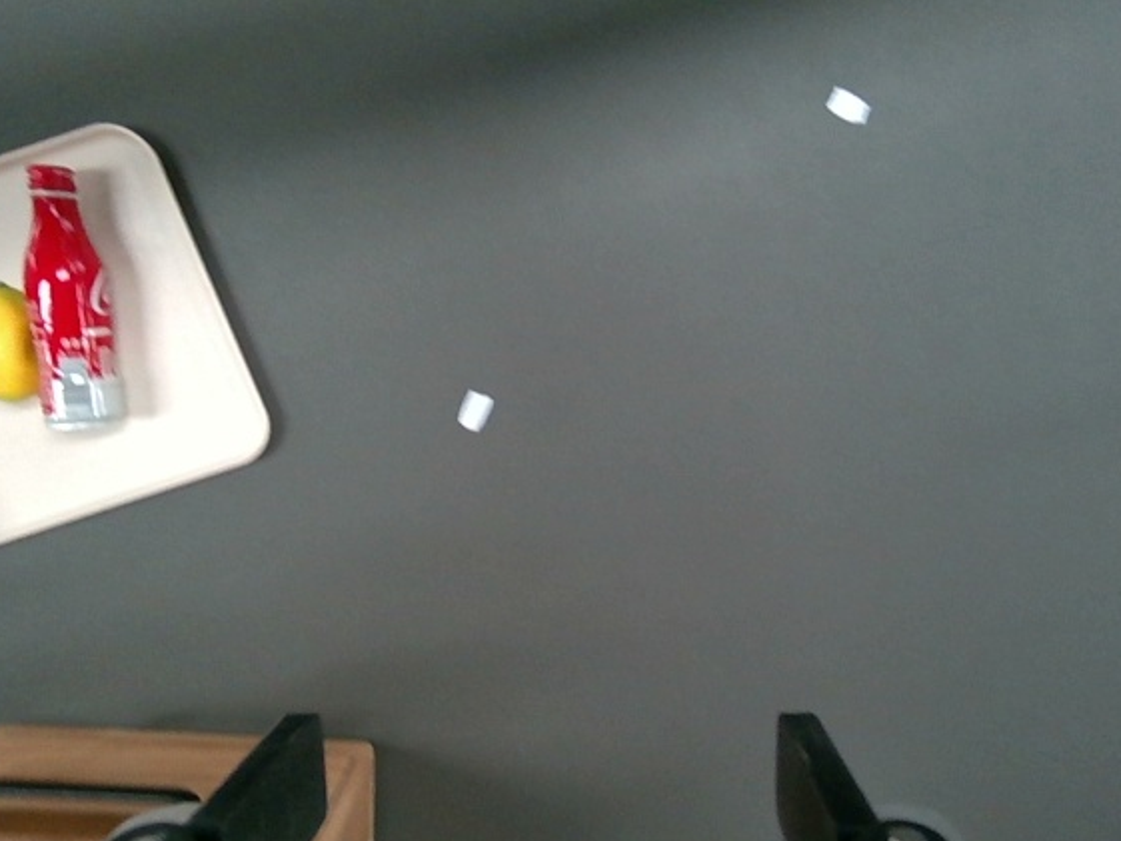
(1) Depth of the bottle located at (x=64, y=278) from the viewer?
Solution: 53.6 cm
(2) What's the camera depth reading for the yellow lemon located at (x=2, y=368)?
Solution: 54.8 cm
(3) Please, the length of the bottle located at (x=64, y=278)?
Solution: 18.2 cm
